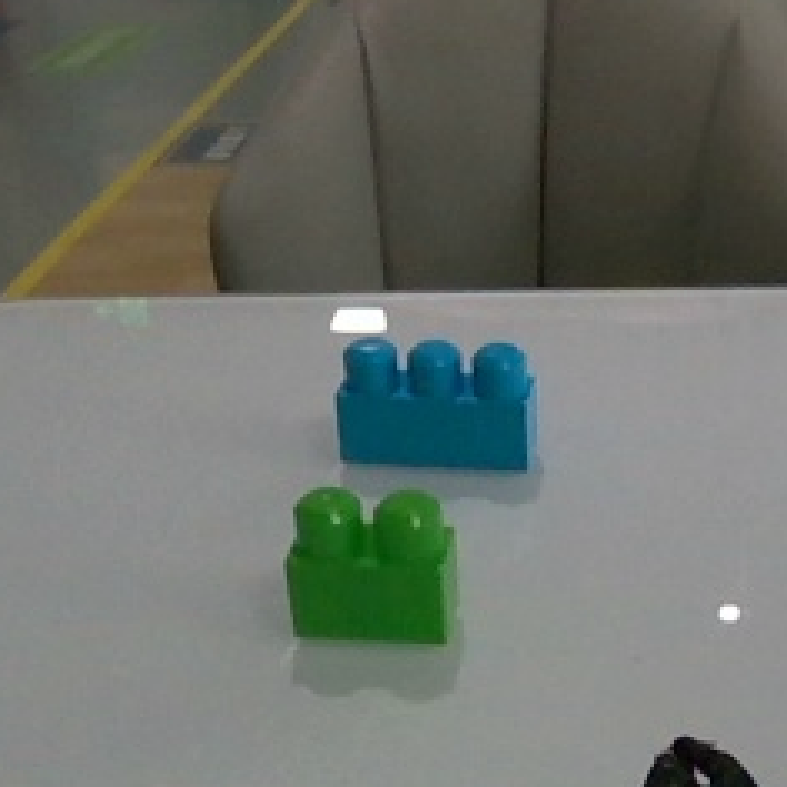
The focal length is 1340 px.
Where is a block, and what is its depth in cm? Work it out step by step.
Location: (431, 415)
Opposite edges: (338, 399), (531, 409)
Apparent span = sqrt((531 - 338)^2 + (409 - 399)^2) = 193 px
True span ≈ 9.5 cm
Depth = focal length * true span / apparent span = 1340 * 9.5 / 193 = 66.0 cm
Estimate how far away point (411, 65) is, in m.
0.989
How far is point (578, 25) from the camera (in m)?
0.978
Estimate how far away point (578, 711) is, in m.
0.510
